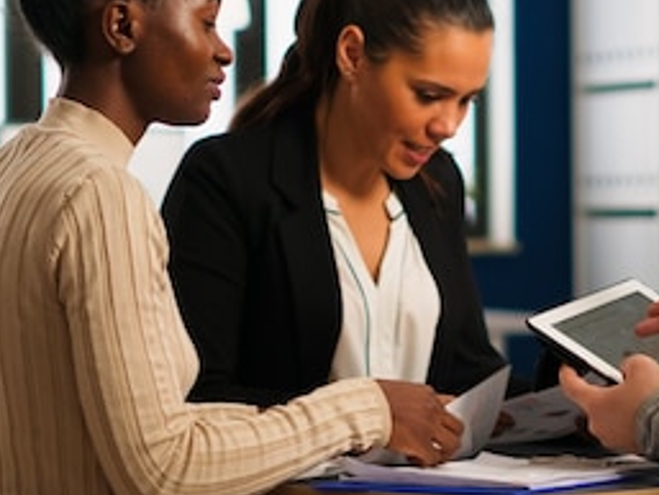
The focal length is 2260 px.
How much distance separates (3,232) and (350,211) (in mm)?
671

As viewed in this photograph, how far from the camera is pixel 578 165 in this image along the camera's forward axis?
7.01 m

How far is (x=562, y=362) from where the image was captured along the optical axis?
255 cm

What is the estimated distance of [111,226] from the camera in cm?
210

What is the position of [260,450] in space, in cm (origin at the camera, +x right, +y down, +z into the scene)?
(-6, 19, 214)

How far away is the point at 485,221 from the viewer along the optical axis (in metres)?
7.32

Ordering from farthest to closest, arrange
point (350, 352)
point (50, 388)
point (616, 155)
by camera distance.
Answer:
point (616, 155)
point (350, 352)
point (50, 388)

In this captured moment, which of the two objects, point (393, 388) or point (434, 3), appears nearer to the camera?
point (393, 388)

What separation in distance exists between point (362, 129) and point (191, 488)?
75 centimetres

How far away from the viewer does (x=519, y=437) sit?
8.06 feet

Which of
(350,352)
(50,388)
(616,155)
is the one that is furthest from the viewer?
(616,155)

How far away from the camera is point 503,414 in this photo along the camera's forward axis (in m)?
2.53

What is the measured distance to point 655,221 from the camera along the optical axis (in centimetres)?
653

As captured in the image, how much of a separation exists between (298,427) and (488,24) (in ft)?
2.59

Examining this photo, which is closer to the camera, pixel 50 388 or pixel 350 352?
pixel 50 388

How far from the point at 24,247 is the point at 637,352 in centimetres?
69

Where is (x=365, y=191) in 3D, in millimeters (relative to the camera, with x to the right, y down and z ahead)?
(44, -69, 2765)

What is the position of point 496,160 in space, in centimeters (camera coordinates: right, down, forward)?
(54, -28, 729)

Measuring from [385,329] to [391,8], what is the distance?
1.28 ft

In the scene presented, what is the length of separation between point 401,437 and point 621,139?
15.0 feet

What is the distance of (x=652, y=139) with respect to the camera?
6.50 m

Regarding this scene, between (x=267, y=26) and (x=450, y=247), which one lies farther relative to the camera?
(x=267, y=26)

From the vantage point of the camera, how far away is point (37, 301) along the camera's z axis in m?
2.13
